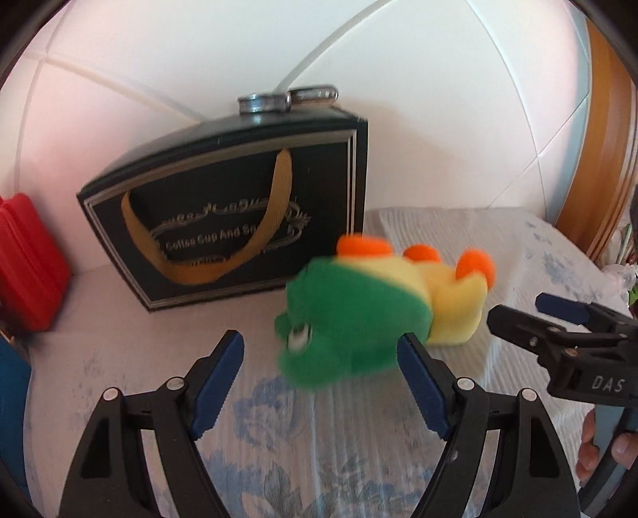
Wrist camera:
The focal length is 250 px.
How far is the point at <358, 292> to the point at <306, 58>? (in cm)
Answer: 26.3
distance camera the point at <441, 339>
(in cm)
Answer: 18.4
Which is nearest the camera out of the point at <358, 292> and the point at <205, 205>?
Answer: point at <358, 292>
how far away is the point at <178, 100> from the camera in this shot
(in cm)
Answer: 20.4
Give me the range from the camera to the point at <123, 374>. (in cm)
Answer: 19.3
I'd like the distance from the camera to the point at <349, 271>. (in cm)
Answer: 15.3
